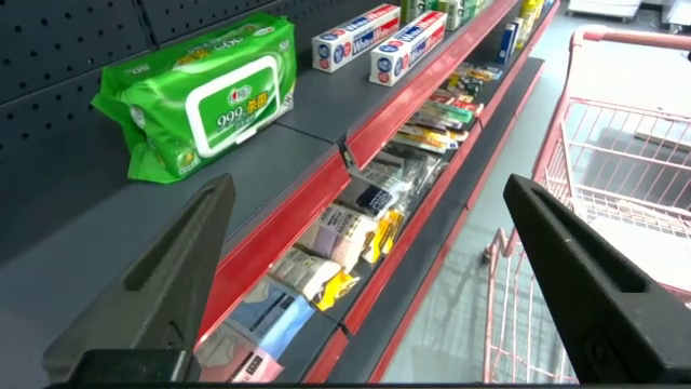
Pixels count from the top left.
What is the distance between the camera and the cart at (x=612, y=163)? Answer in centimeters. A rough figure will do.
~174 cm

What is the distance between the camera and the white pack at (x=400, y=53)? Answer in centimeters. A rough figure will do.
~46 cm

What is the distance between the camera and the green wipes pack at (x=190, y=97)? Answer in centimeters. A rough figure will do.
~31 cm

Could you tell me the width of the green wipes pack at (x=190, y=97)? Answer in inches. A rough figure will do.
~4 in

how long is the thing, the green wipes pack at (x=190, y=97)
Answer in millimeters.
~185 mm

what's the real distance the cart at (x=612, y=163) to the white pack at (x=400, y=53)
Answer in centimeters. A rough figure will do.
~179 cm

